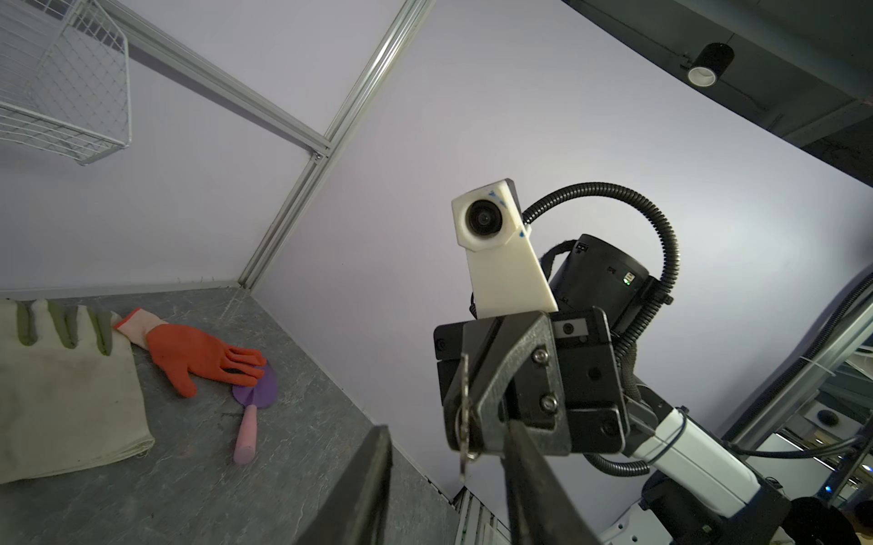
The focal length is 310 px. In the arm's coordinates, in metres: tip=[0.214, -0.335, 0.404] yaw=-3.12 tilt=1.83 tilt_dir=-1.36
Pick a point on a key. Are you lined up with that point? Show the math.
Key: pixel (465, 392)
Spot straight below the gripper: below the image
Error right in the image ~ 0.005 m
Error up in the image ~ 0.022 m
Image right, in the arm's axes = (cos(yaw), sin(yaw)) = (cos(-3.12), sin(-3.12)) = (-1.000, -0.022)
Image up, in the arm's axes = (-sin(yaw), cos(yaw)) = (0.022, -1.000)
Move = error right * image right + error up * image up = 0.005 * (-1.000, -0.022) + 0.022 * (0.022, -1.000) = (-0.005, -0.022) m
Goal = tip + move = (0.214, -0.335) + (-0.005, -0.022) = (0.209, -0.357) m
Length of the move = sqrt((-0.005)**2 + (-0.022)**2) = 0.023 m
Lined up (within 0.02 m)? 0.023 >= 0.02, so no
